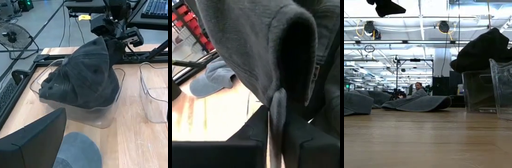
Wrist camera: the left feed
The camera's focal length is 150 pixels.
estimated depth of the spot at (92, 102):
385 millimeters
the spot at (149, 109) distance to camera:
452 millimeters
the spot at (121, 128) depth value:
420 millimeters
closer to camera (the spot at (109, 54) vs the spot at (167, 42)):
The spot at (109, 54)
